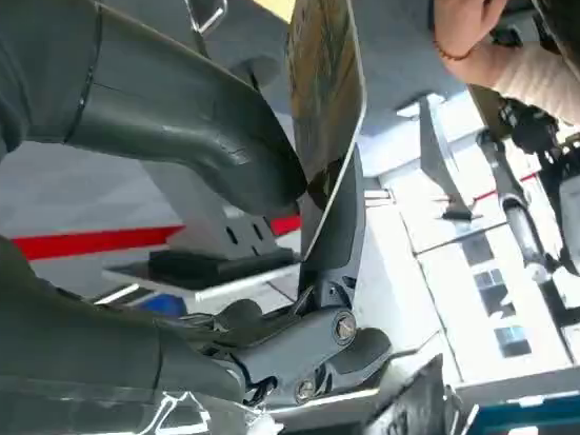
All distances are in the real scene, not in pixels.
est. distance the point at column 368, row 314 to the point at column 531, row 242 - 3.51 metres
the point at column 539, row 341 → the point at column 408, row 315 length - 1.46 metres
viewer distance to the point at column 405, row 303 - 5.19 metres
